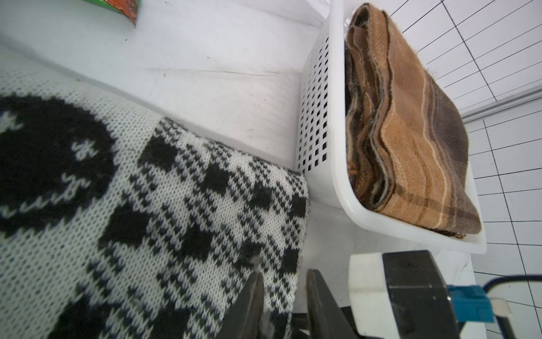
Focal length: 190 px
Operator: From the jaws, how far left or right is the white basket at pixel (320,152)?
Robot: 4.2 cm to the right
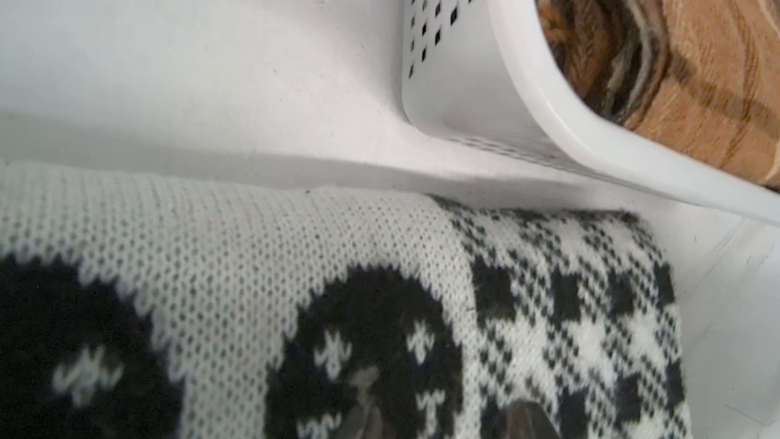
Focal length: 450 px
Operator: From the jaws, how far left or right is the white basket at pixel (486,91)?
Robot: 2.0 cm to the right
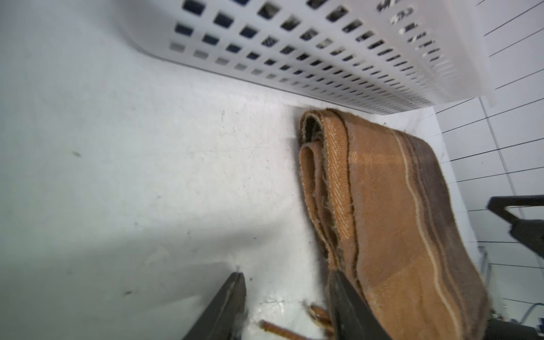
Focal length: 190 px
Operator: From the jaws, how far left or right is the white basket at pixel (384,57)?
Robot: 6.1 cm to the right
